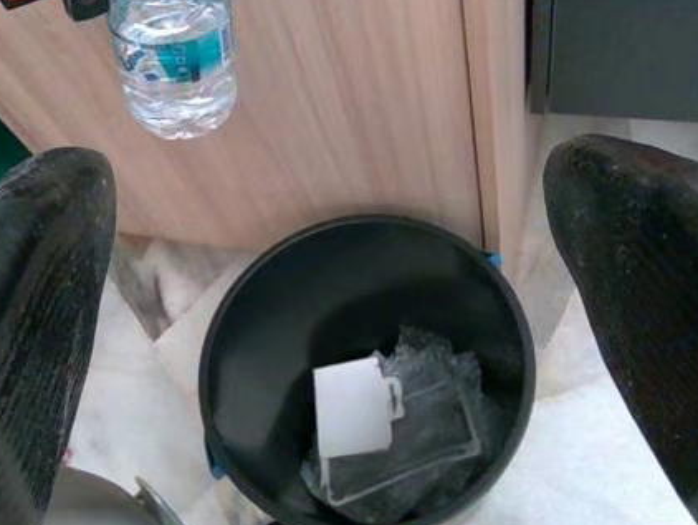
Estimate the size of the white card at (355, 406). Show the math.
True span ~ 8.6 cm
Edge pixels: (346, 363), (365, 452)
Span in pixels = sqrt((365 - 346)**2 + (452 - 363)**2) = 91 px
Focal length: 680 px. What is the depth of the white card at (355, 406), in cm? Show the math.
Distance from the camera = focal length * true span / span in pixels = 680 * 8.6 / 91 = 64.3 cm
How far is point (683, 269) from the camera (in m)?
0.07
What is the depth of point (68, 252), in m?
0.08
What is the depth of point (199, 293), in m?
0.92
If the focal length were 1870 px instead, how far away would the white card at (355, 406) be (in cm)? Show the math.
Distance from the camera = focal length * true span / span in pixels = 1870 * 8.6 / 91 = 176.7 cm
